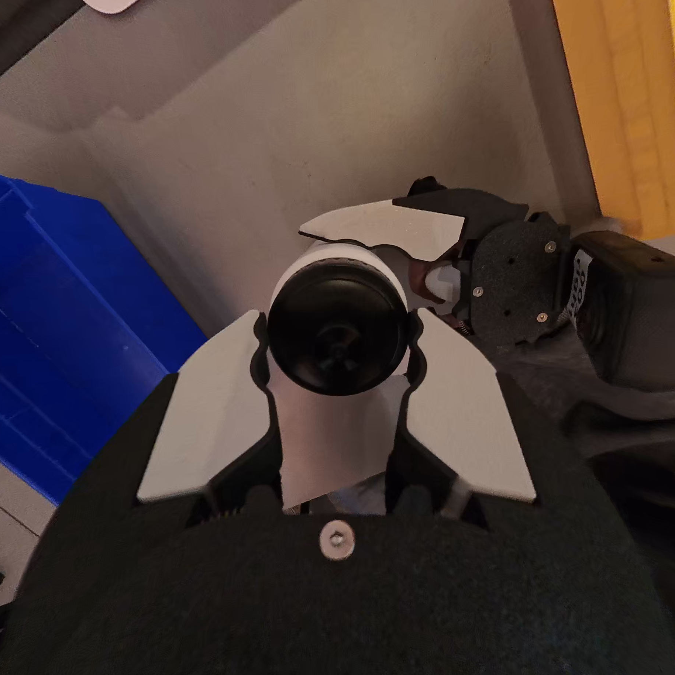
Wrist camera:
Say the depth of pixel (606, 324).
=> 10.7 cm.
what depth is pixel (576, 251) at
=> 15.1 cm.
10 cm — is pixel (568, 162) closer than that to the camera?
=> No.
What's the distance between pixel (568, 162) and pixel (327, 73)?
=> 24.1 cm.
camera to pixel (261, 432) longer than camera to pixel (115, 248)?
=> No.
Checking: how far is pixel (327, 73) from my camera right now?
=> 26.2 cm.
